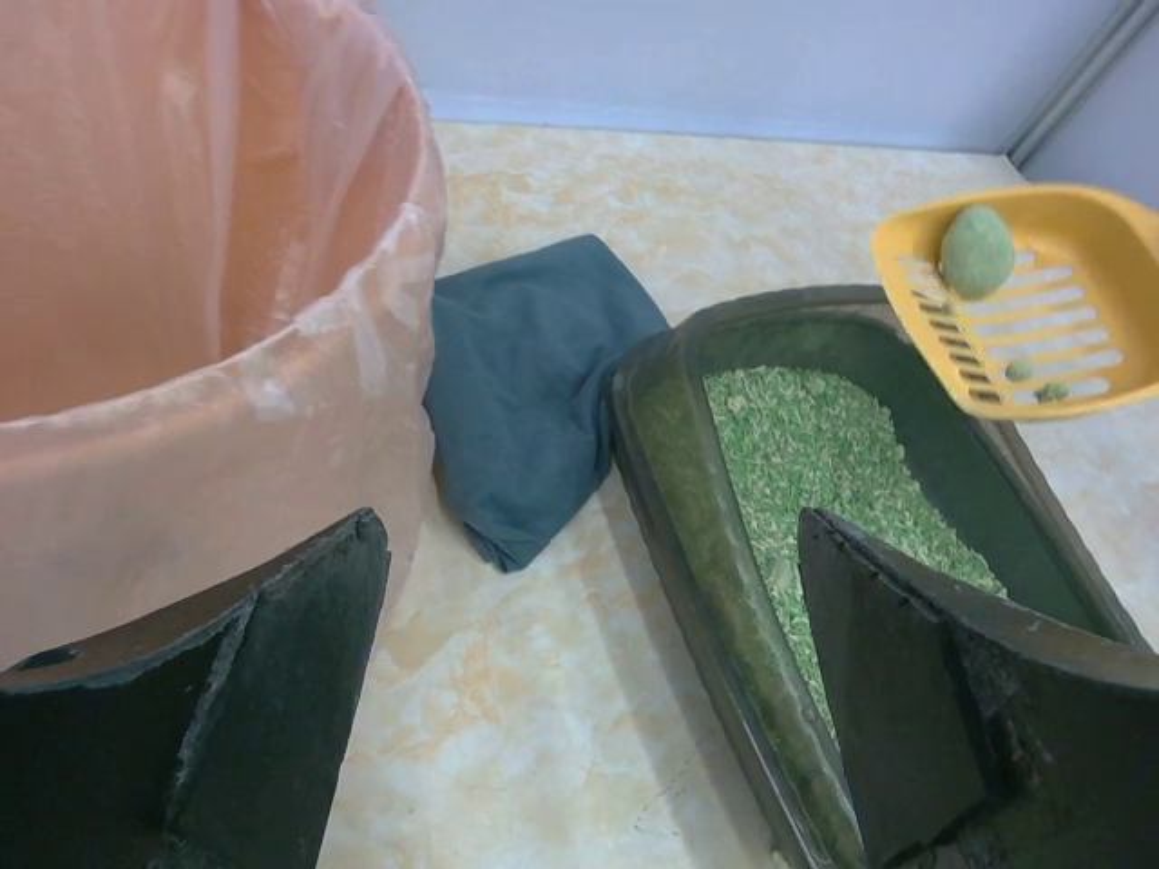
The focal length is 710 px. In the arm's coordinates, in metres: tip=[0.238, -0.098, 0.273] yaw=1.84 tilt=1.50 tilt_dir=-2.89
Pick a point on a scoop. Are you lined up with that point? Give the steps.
Scoop: at (1069, 290)
Going straight down, the gripper lands at: (474, 770)
Error right in the picture ≈ 0.209 m
Error up in the picture ≈ 0.150 m
Picture right, in the arm's axes = (cos(yaw), sin(yaw)) = (cos(1.84), sin(1.84)) = (-0.266, 0.964)
Picture up, in the arm's axes = (-sin(yaw), cos(yaw)) = (-0.964, -0.266)
Move = error right · picture right + error up · picture up = 0.209 · (-0.266, 0.964) + 0.150 · (-0.964, -0.266) = (-0.200, 0.162) m
Target = tip + move = (0.238, -0.098) + (-0.200, 0.162) = (0.038, 0.064) m
Distance to move = √((-0.200)² + 0.162²) = 0.257 m
Lined up (within 0.02 m)? 0.257 ≥ 0.02, so no
